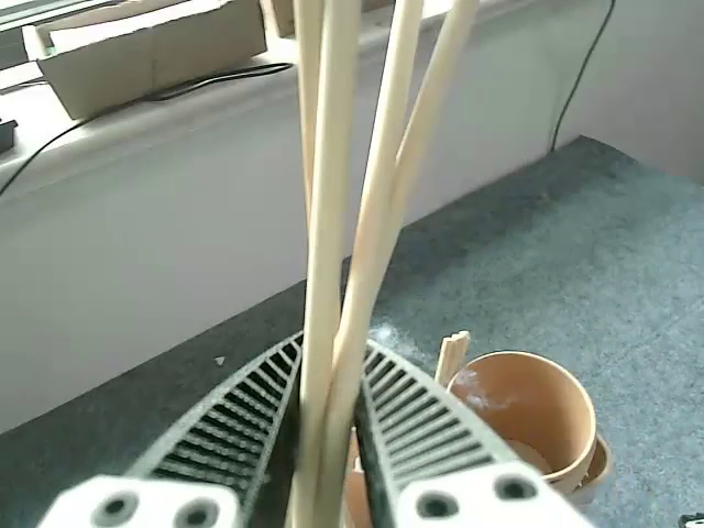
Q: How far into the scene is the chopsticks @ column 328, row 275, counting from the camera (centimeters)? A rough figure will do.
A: 10 cm.
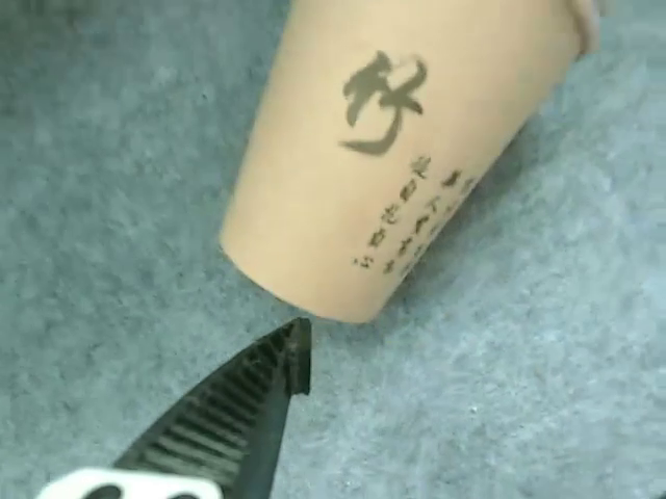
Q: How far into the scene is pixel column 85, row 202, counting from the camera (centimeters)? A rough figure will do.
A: 19 cm.
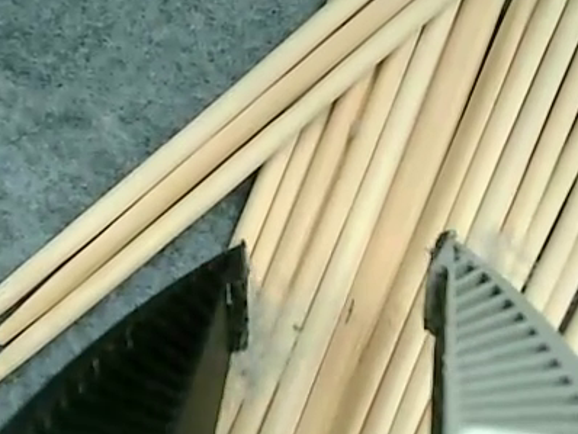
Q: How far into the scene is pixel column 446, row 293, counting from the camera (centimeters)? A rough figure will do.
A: 11 cm.
